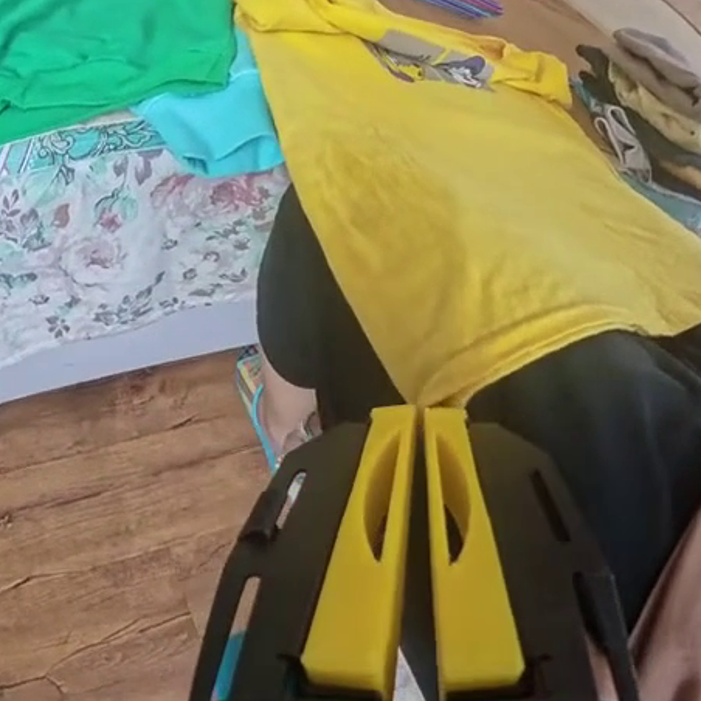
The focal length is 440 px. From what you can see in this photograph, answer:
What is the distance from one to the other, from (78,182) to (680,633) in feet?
1.96

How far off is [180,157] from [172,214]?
15.1cm

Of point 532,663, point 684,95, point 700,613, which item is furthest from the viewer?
point 684,95

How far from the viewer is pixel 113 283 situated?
0.56 metres

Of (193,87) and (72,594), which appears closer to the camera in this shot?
(193,87)

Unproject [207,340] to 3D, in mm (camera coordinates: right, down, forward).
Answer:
(-276, -23, 831)

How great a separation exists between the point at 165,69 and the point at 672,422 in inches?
20.28

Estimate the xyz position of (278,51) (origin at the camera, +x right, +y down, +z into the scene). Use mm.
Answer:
(-87, -316, 412)

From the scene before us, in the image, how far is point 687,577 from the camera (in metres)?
0.14

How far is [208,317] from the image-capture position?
752 mm

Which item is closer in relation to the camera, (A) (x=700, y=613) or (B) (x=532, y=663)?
(B) (x=532, y=663)

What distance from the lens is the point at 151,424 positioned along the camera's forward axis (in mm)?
900

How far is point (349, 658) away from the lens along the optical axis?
58mm

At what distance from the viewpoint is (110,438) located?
0.86 metres

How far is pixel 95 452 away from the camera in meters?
0.84

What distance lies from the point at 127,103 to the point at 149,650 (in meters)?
0.84

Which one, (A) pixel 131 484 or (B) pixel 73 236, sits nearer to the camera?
(B) pixel 73 236

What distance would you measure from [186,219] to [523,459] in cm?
53.4

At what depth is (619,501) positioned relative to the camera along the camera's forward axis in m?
0.16

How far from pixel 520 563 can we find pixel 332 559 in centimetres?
3.5

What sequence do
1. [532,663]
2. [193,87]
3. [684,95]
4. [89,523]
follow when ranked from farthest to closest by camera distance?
1. [89,523]
2. [684,95]
3. [193,87]
4. [532,663]

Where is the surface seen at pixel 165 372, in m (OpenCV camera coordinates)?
(-0.425, 0.043, 0.967)

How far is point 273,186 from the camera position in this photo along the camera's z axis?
1.767 ft
